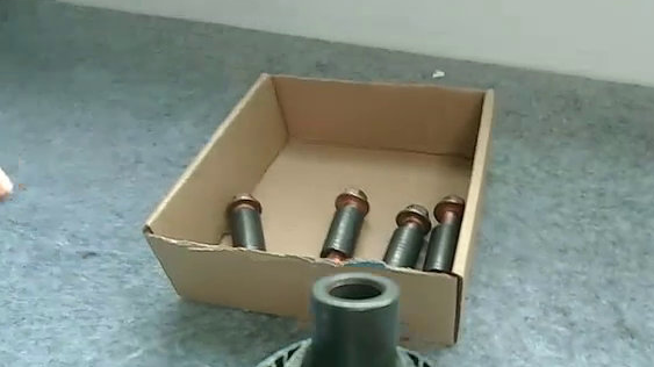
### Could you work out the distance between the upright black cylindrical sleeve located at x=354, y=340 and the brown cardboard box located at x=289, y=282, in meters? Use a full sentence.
The distance of the upright black cylindrical sleeve located at x=354, y=340 from the brown cardboard box located at x=289, y=282 is about 0.149m.

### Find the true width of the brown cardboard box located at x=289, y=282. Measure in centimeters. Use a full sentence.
From the image, the width of the brown cardboard box located at x=289, y=282 is estimated at 15.5cm.

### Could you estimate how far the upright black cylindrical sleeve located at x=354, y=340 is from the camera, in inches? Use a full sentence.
The upright black cylindrical sleeve located at x=354, y=340 sits 4.0in from the camera.

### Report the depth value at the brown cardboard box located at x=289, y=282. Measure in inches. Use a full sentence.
From where the picture was taken, the brown cardboard box located at x=289, y=282 is about 9.7in away.

